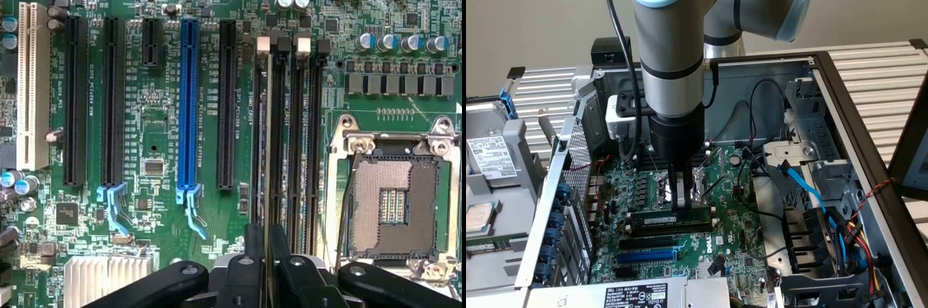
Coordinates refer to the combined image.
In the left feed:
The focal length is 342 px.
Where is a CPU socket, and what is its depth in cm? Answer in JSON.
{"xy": [392, 203], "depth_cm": 19.2}
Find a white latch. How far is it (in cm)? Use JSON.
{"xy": [262, 44], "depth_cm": 17.1}
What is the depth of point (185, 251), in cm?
19.1
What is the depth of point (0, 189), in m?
0.18
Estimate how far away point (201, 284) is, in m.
0.09
